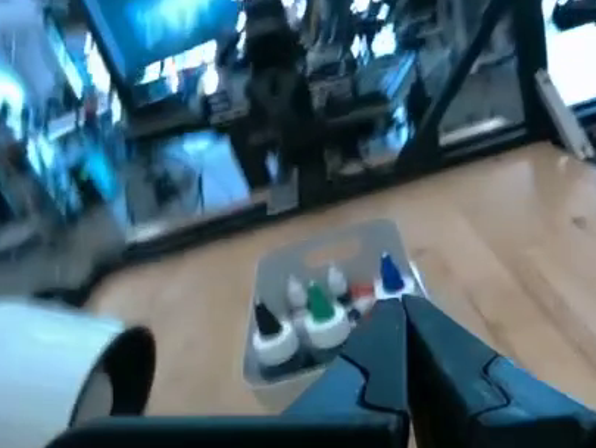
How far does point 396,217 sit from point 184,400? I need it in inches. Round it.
13 inches.
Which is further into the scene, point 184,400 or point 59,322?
Point 184,400.
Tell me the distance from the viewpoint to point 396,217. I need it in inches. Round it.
25 inches.
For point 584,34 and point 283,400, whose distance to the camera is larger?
Point 584,34.
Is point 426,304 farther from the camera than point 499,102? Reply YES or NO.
NO.
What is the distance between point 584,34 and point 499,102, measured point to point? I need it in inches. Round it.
6 inches.
